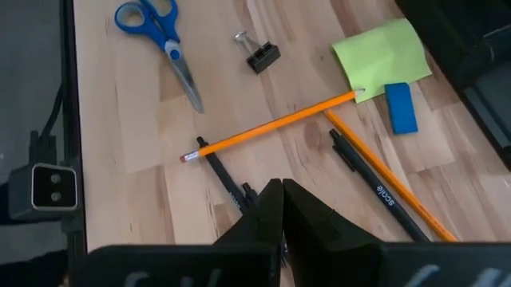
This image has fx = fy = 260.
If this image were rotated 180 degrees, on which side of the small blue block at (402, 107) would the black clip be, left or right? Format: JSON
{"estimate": "right"}
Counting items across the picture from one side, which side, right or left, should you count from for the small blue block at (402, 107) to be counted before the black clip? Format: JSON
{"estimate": "right"}
